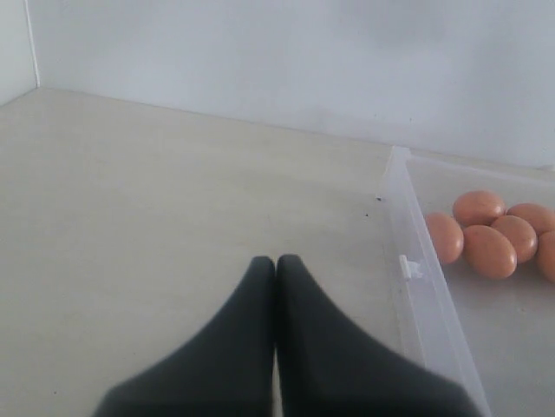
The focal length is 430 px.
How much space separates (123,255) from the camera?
25.0 centimetres

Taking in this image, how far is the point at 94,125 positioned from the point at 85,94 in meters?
0.07

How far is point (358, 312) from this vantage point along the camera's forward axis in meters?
0.24

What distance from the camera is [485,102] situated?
40.5 centimetres

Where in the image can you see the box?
(416, 260)

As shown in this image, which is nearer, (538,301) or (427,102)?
(538,301)

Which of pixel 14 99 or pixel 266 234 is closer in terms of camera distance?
pixel 266 234

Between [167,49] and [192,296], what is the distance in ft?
0.86

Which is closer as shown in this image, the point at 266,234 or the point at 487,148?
the point at 266,234

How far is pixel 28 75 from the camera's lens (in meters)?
0.41

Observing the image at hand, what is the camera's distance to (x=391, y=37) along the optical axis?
38.3 cm

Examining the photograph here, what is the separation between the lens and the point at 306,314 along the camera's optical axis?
83 mm

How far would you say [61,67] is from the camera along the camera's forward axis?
424 millimetres

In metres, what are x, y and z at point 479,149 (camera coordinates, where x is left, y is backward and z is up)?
(-0.204, -0.428, 0.039)

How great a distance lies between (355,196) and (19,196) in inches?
9.50

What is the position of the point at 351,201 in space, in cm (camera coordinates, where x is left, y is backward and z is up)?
(-6.0, -33.5, -0.9)

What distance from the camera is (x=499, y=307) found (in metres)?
0.27

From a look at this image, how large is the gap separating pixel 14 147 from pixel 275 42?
0.775 feet
